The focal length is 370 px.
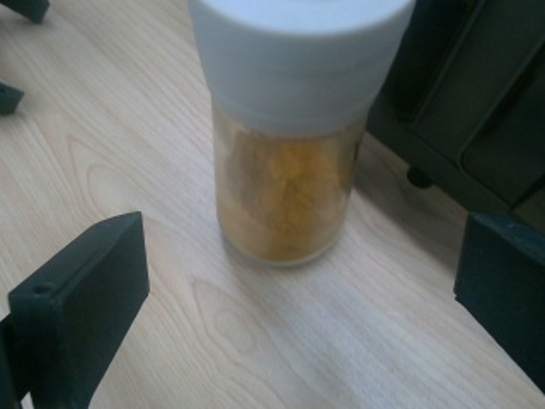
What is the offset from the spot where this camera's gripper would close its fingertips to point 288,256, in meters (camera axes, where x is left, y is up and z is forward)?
(0.000, -0.015, 0.056)

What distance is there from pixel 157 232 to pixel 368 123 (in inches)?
5.28

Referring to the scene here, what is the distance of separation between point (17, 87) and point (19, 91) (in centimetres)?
3.2

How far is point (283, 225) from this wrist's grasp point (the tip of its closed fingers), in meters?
0.035

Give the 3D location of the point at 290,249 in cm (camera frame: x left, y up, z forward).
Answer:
(-0.8, -2.0, 16.4)

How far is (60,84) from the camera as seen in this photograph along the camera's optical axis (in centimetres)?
24.3

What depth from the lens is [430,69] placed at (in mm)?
157

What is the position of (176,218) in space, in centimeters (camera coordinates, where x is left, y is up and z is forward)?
(5.1, -0.8, 19.6)

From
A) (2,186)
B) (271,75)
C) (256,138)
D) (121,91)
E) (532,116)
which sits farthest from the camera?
(121,91)

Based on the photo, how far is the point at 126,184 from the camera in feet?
0.675

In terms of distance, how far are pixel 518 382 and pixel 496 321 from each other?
0.110 meters

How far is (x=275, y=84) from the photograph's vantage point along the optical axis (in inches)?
3.37

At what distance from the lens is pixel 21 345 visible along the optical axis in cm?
6.0

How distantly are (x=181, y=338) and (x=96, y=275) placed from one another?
0.353ft

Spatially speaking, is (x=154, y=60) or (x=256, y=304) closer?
(x=256, y=304)

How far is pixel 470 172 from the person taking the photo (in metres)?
0.175

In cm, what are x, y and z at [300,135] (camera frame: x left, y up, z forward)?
(-0.8, 1.9, 10.4)

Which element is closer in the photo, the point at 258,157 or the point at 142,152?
the point at 258,157

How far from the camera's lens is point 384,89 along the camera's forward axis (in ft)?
0.612

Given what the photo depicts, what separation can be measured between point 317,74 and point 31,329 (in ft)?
0.242

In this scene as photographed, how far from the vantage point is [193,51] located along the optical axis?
262mm

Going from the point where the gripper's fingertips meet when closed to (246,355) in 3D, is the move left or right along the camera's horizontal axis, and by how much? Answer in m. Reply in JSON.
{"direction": "left", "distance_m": 0.019}

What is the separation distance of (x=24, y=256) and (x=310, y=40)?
0.600 ft

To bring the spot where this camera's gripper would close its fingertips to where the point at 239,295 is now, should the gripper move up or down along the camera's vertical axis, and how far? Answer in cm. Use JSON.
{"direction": "down", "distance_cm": 3.5}

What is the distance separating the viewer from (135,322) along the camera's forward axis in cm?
17.0

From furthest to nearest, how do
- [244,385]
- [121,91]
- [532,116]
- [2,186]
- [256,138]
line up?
[121,91] → [2,186] → [244,385] → [532,116] → [256,138]
